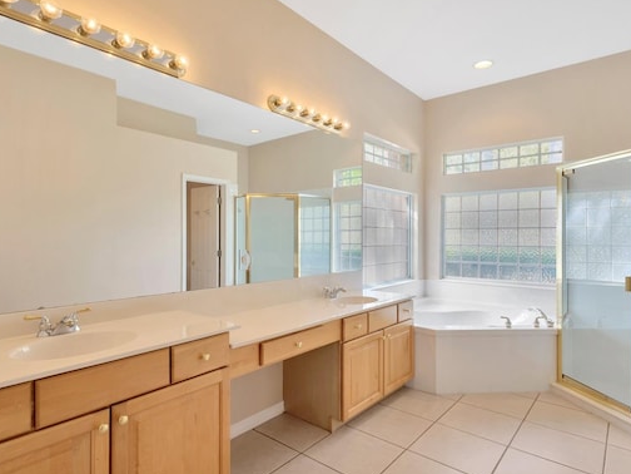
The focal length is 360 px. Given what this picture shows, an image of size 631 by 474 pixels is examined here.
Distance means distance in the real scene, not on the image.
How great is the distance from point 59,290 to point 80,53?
1.06 metres

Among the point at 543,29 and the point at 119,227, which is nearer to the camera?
the point at 119,227

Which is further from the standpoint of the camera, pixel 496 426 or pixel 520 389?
pixel 520 389

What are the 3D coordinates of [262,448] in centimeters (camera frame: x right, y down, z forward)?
(-33, 129, 218)

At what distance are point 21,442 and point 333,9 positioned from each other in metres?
2.88

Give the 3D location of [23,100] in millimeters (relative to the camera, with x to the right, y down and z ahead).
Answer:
(-1184, -550, 1404)

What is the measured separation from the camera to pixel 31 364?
1101 mm

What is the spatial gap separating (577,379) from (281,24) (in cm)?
350

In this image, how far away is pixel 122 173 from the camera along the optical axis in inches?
67.8

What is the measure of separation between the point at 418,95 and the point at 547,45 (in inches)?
52.8

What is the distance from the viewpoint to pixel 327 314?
2.26m

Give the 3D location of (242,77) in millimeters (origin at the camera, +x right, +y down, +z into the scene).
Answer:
(-466, -1009, 2247)

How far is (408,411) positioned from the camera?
8.78 feet

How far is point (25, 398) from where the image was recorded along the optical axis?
102 centimetres

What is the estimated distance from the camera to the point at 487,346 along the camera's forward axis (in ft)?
9.90

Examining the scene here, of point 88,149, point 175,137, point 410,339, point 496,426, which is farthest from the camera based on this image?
point 410,339

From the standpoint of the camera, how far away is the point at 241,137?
2.27 m

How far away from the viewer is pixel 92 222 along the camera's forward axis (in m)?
1.62

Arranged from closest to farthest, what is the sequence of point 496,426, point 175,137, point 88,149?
point 88,149
point 175,137
point 496,426

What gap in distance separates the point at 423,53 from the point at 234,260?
2545 millimetres

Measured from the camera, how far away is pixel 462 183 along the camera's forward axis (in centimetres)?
413

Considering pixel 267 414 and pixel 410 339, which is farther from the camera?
pixel 410 339

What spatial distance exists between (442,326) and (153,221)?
97.9 inches
